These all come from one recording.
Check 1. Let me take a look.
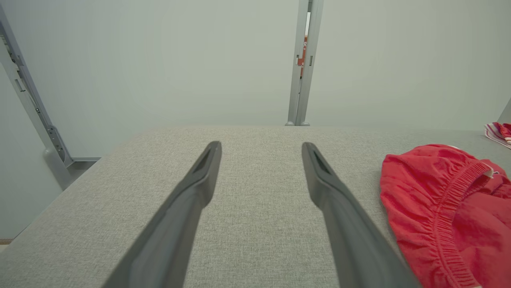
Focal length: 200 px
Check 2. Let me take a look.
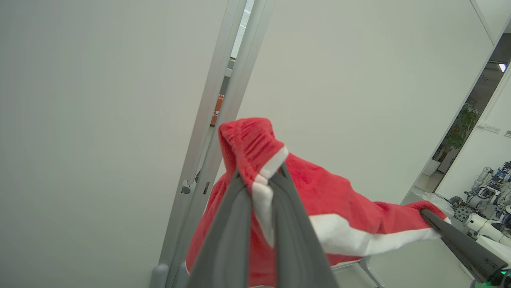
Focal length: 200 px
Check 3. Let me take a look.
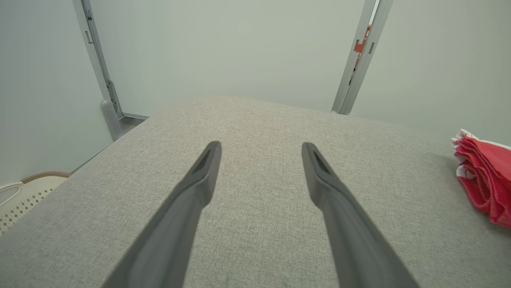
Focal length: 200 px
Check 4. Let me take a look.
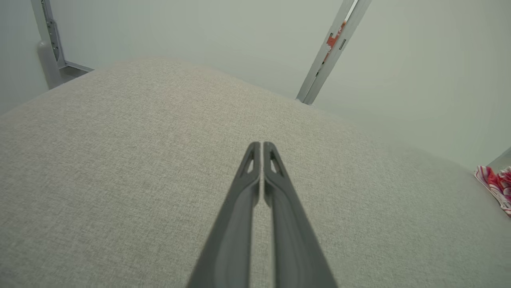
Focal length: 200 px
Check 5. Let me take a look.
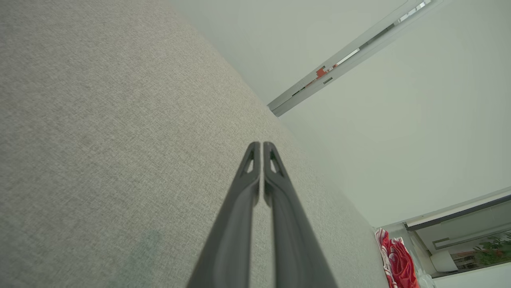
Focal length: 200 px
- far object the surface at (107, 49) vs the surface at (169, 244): the surface at (107, 49)
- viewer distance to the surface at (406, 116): 74 centimetres
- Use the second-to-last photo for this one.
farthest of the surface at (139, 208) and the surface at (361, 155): the surface at (361, 155)
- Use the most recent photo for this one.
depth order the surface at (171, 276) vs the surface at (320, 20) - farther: the surface at (320, 20)
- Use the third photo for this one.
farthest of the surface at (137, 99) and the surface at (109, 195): the surface at (137, 99)
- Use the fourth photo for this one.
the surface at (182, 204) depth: 19 centimetres
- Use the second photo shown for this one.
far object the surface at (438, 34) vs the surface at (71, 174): the surface at (438, 34)
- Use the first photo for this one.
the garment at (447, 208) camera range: 21 centimetres
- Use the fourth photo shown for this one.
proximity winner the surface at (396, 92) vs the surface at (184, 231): the surface at (184, 231)
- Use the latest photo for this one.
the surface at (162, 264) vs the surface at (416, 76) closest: the surface at (162, 264)
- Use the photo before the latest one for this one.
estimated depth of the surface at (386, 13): 59 centimetres
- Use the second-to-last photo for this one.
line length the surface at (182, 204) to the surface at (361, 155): 31 centimetres
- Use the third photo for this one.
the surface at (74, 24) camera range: 52 centimetres
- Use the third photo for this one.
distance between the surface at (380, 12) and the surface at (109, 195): 80 centimetres
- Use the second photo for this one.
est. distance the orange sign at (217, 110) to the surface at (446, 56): 79 centimetres
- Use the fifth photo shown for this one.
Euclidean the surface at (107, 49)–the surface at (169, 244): 21 centimetres
